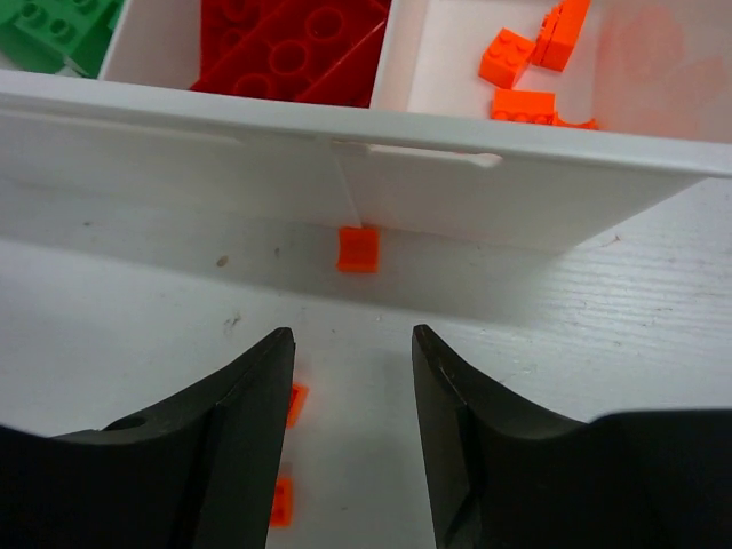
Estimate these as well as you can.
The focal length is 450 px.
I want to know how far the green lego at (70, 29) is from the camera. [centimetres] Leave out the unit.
18.7
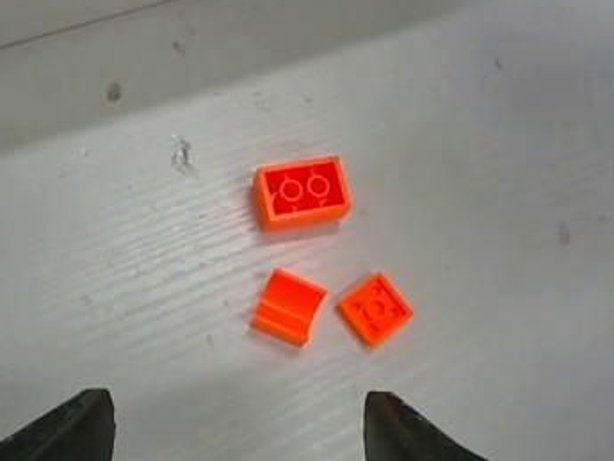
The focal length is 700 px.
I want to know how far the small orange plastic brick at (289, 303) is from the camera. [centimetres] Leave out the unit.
19.2
